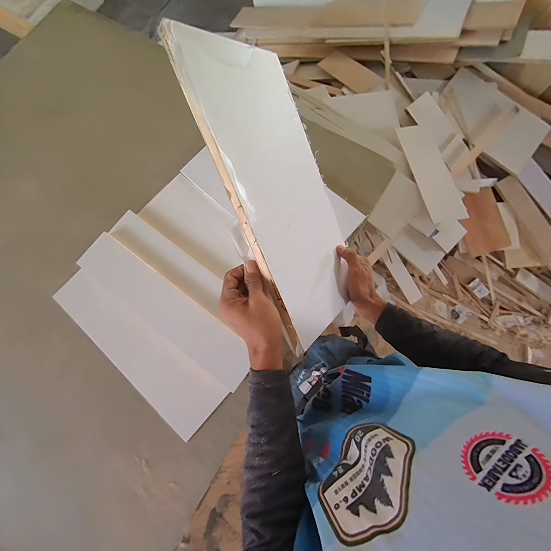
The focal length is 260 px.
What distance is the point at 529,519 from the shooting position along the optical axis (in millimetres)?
159

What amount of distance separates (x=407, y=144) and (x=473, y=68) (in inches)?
27.59

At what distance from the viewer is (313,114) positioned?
1118mm

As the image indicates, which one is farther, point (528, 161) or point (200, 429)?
point (528, 161)

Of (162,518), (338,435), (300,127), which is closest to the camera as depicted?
(338,435)

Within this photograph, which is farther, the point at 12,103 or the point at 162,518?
the point at 12,103

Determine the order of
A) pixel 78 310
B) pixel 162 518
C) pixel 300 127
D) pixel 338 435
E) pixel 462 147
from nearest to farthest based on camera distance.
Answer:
pixel 338 435
pixel 300 127
pixel 162 518
pixel 78 310
pixel 462 147

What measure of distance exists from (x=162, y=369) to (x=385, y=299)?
43.52 inches

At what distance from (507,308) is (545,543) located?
152.3 centimetres

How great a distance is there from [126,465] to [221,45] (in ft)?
2.612

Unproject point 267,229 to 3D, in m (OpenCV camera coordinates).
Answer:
(-0.012, -0.067, 0.376)

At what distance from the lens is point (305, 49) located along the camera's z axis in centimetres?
138.6

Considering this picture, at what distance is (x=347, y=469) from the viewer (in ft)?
0.909

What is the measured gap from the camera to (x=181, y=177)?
2.259 ft

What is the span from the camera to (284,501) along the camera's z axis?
308mm

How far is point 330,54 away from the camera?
1325 millimetres

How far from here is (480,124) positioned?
4.084 ft

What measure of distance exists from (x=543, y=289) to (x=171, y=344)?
66.10 inches

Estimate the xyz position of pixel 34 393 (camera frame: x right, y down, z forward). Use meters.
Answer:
(-0.539, 0.264, 0.582)

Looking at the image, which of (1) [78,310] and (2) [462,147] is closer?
(1) [78,310]

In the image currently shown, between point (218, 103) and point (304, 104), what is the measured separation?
37.98 inches

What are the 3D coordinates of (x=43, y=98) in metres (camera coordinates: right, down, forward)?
(-0.722, -0.550, 0.809)

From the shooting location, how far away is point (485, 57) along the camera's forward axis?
3.895 ft
